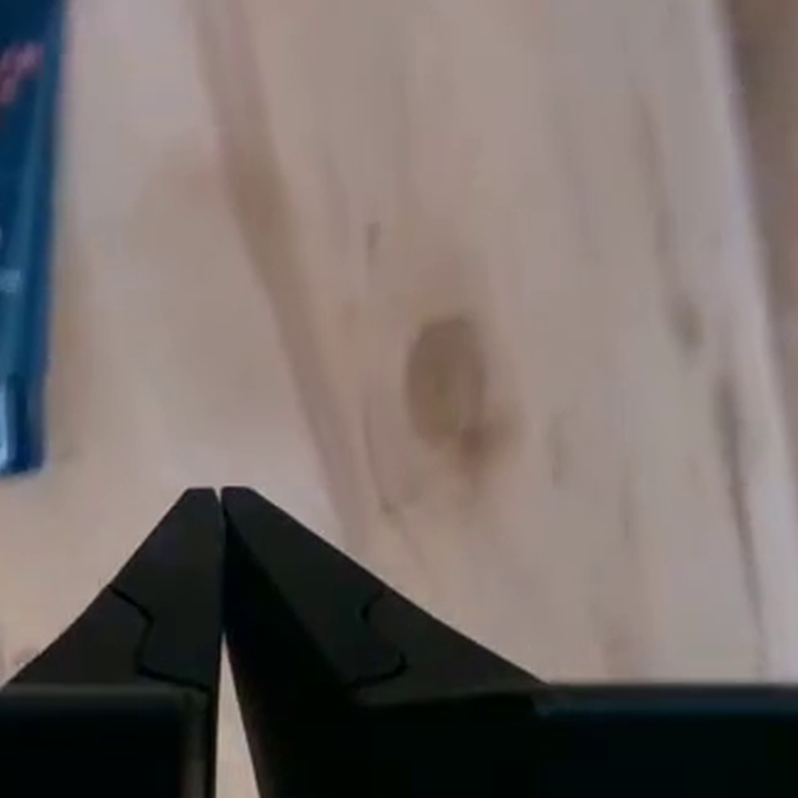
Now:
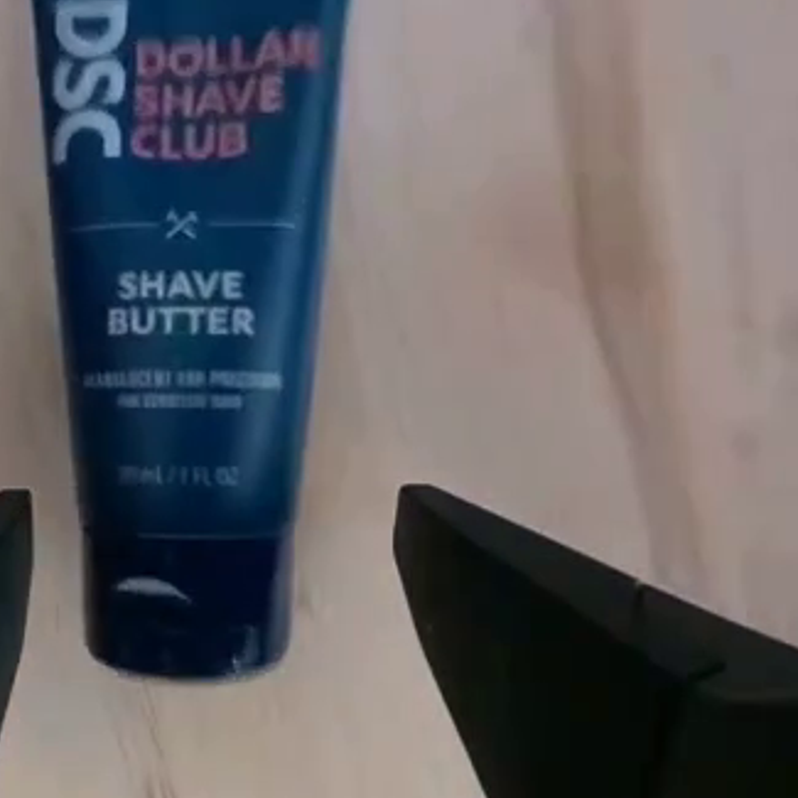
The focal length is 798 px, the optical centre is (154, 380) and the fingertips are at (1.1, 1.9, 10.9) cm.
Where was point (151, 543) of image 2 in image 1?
out of view
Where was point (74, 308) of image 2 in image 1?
out of view
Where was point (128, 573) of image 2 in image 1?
out of view
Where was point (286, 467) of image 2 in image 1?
[27, 338]
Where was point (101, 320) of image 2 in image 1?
out of view
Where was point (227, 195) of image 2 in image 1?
out of view
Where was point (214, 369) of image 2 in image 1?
out of view
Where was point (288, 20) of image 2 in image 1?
[22, 40]
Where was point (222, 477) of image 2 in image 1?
out of view
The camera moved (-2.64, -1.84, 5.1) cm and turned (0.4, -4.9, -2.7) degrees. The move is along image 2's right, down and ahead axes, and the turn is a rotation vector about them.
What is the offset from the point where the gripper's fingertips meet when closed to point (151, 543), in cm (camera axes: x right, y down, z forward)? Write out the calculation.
Same point in image 1: out of view, so can't triangulate
Depth by eye ≈ 9.6 cm
Right of the camera = (x - centre x) * depth / focal length = (151 - 154) * 9.6 / 798 = 0.0 cm
Down from the camera = (y - centre y) * depth / focal length = (543 - 380) * 9.6 / 798 = 2.0 cm
Offset = (right, down, depth) - fingertips = (0.0, 2.0, 9.6) - (1.1, 1.9, 10.9) = (-1.1, 0.1, -1.3) cm
Between the fingers? yes
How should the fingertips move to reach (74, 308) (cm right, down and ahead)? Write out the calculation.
Same point in image 1: out of view, so can't triangulate
Depth by eye ≈ 10.1 cm
Right of the camera = (x - centre x) * depth / focal length = (74 - 154) * 10.1 / 798 = -1.0 cm
Down from the camera = (y - centre y) * depth / focal length = (308 - 380) * 10.1 / 798 = -0.9 cm
Offset = (right, down, depth) - fingertips = (-1.0, -0.9, 10.1) - (1.1, 1.9, 10.9) = (-2.1, -2.8, -0.8) cm
Between the fingers? no
